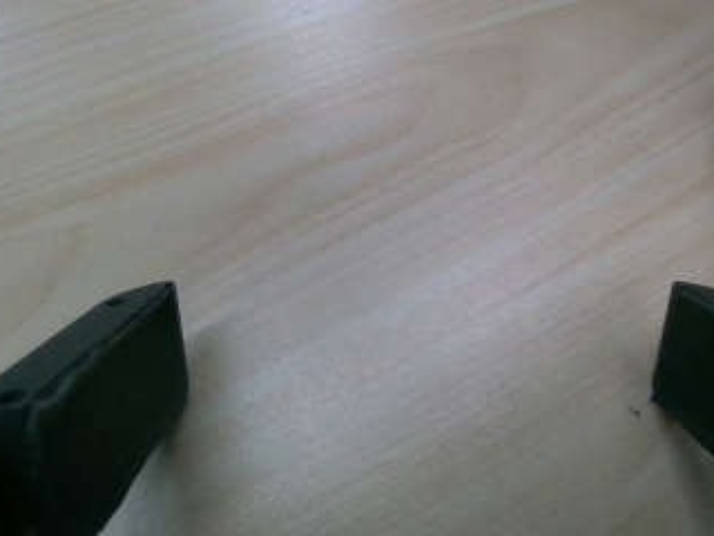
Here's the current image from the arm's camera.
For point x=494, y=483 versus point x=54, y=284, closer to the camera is point x=494, y=483.
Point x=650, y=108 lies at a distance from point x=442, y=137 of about 0.06 meters.
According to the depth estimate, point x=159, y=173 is 0.13 meters from the camera.
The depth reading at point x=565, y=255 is 0.11 meters.
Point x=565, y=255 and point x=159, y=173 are 0.10 meters apart.
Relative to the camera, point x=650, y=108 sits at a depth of 0.13 meters.
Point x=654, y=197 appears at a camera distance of 0.12 meters.
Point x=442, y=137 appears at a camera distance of 0.13 meters.
